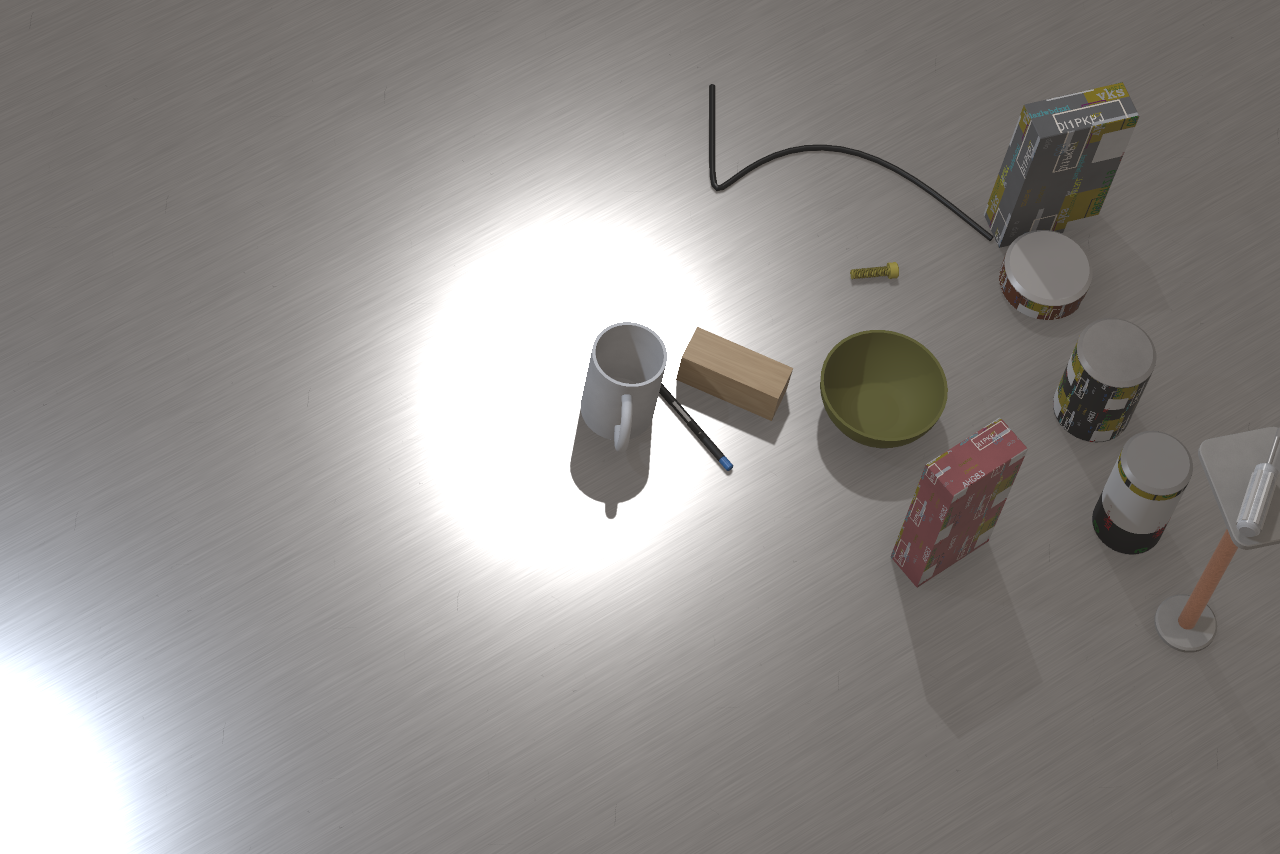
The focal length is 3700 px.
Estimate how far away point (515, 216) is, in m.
3.50
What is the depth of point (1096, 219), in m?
3.57
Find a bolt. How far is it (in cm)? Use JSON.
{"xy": [876, 271], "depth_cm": 350.7}
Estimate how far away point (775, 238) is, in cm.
352.6
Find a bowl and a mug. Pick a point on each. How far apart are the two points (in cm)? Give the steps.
Bowl: at (883, 388), depth ≈ 345.1 cm
Mug: at (623, 382), depth ≈ 342.0 cm
Offset in the image plane ≈ 24.2 cm
Depth offset = 345.1 - 342.0 = 3.1 cm
Straight-line distance = √(offset in the image plane² + depth offset²) = √(24.2² + 3.1²) = 24.4 cm
